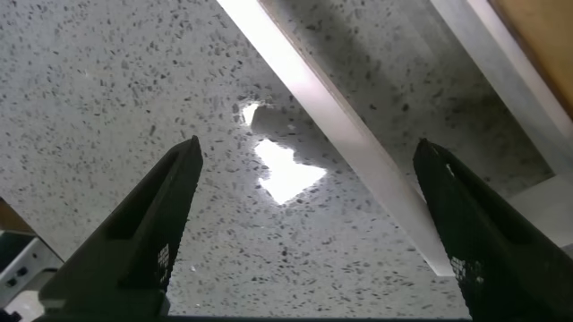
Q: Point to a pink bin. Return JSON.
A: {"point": null}
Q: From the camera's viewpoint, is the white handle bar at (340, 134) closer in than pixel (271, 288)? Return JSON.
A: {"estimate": true}
